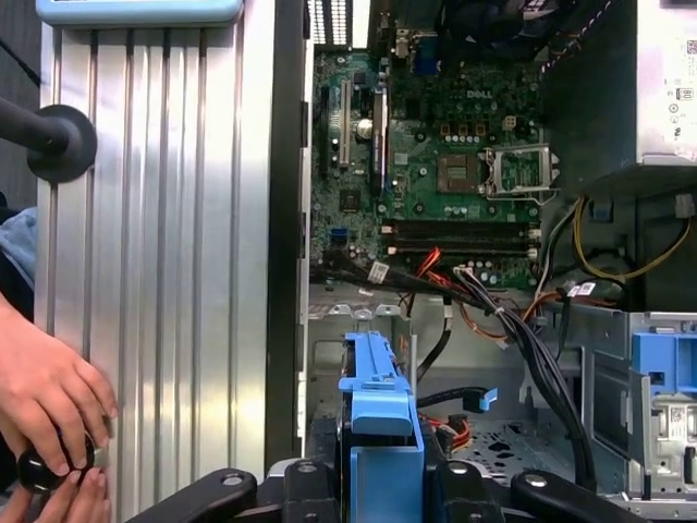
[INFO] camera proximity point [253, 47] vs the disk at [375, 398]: disk at [375, 398]
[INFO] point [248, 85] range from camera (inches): 18.3
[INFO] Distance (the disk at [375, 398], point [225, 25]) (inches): 18.4
